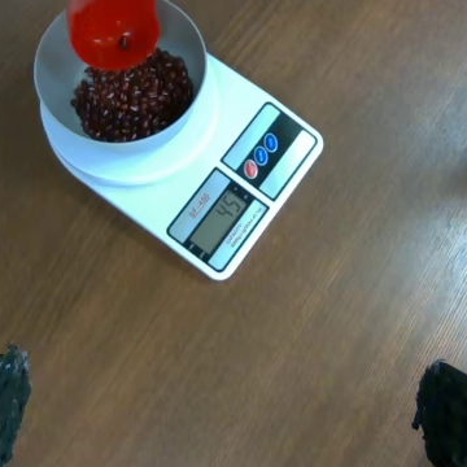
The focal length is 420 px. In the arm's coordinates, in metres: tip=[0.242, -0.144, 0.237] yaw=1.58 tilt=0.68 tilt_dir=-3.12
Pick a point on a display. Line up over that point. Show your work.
Display: pixel (219, 221)
Spot straight below the gripper: (231, 344)
Error right in the image ≈ -0.010 m
Error up in the image ≈ 0.097 m
Image right, in the arm's axes = (cos(yaw), sin(yaw)) = (cos(1.58), sin(1.58)) = (-0.009, 1.000)
Image up, in the arm's axes = (-sin(yaw), cos(yaw)) = (-1.000, -0.009)
Move = error right · image right + error up · image up = -0.010 · (-0.009, 1.000) + 0.097 · (-1.000, -0.009) = (-0.097, -0.011) m
New position = tip + move = (0.242, -0.144) + (-0.097, -0.011) = (0.145, -0.155) m
Distance to move = √((-0.097)² + (-0.011)²) = 0.098 m
Lined up before the move (within 0.02 m)? 0.098 ≥ 0.02, so no
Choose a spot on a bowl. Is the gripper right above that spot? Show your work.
Bowl: pixel (61, 66)
Spot straight below the gripper: (231, 344)
Error right in the image ≈ -0.130 m
Error up in the image ≈ 0.204 m
Image right, in the arm's axes = (cos(yaw), sin(yaw)) = (cos(1.58), sin(1.58)) = (-0.009, 1.000)
Image up, in the arm's axes = (-sin(yaw), cos(yaw)) = (-1.000, -0.009)
Move = error right · image right + error up · image up = -0.130 · (-0.009, 1.000) + 0.204 · (-1.000, -0.009) = (-0.203, -0.132) m
New position = tip + move = (0.242, -0.144) + (-0.203, -0.132) = (0.039, -0.276) m
Distance to move = √((-0.203)² + (-0.132)²) = 0.242 m
Lined up (within 0.02 m)? 0.242 ≥ 0.02, so no
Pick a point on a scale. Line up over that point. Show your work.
Scale: pixel (201, 183)
Spot straight below the gripper: (231, 344)
Error right in the image ≈ -0.025 m
Error up in the image ≈ 0.127 m
Image right, in the arm's axes = (cos(yaw), sin(yaw)) = (cos(1.58), sin(1.58)) = (-0.009, 1.000)
Image up, in the arm's axes = (-sin(yaw), cos(yaw)) = (-1.000, -0.009)
Move = error right · image right + error up · image up = -0.025 · (-0.009, 1.000) + 0.127 · (-1.000, -0.009) = (-0.127, -0.026) m
New position = tip + move = (0.242, -0.144) + (-0.127, -0.026) = (0.115, -0.170) m
Distance to move = √((-0.127)² + (-0.026)²) = 0.130 m
Lined up before the move (within 0.02 m)? 0.130 ≥ 0.02, so no
